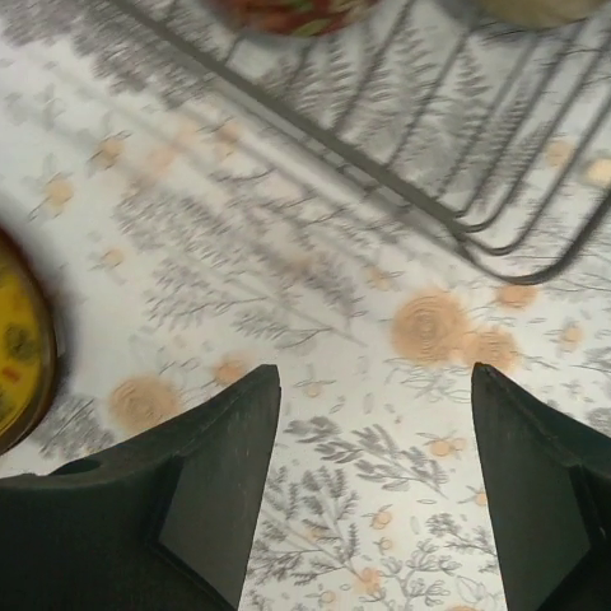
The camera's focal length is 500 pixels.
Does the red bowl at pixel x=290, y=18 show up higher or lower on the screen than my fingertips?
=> Higher.
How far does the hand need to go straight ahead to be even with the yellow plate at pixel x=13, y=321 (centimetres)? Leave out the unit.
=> 8.1
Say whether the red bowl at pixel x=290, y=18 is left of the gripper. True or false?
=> True.
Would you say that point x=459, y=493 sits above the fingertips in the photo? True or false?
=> False.
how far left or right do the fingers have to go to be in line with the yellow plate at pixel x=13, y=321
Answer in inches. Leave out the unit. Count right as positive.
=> -7.5
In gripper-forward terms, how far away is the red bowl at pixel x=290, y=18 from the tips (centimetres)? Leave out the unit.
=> 15.6
